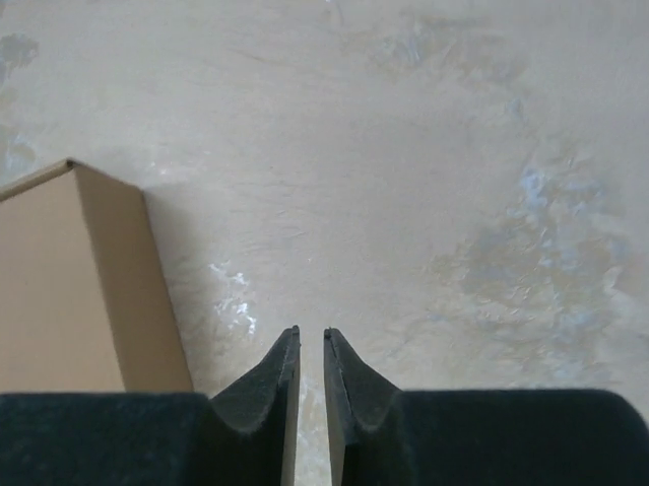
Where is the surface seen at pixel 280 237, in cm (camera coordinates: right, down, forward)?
(-2.6, -0.3, 26.6)

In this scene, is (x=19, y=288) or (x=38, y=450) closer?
(x=38, y=450)

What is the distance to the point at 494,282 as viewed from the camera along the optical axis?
238mm

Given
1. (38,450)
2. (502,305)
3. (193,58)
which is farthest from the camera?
(193,58)

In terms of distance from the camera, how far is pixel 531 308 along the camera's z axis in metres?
0.233

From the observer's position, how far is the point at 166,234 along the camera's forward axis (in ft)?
0.923

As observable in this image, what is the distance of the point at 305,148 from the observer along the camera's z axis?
0.270 metres

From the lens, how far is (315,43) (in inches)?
10.95

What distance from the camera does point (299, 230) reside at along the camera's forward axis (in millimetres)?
264

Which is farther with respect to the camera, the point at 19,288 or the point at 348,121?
the point at 348,121

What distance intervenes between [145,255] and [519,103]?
234 millimetres

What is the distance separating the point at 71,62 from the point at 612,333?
38.5 cm

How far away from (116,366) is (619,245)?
26.0 centimetres

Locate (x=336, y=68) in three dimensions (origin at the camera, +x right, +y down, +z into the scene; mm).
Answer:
(7, -108, 273)

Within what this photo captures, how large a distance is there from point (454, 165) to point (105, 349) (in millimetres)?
207

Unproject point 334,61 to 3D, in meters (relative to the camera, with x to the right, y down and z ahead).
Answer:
(0.006, -0.113, 0.274)

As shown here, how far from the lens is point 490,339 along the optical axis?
9.26 inches

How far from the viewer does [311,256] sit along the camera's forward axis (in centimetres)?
26.1

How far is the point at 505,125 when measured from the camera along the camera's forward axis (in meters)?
0.248

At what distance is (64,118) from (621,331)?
37.1 cm

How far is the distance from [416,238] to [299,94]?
116 millimetres

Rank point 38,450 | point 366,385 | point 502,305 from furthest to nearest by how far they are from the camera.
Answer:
point 502,305, point 366,385, point 38,450

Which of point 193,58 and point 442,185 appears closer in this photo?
point 442,185
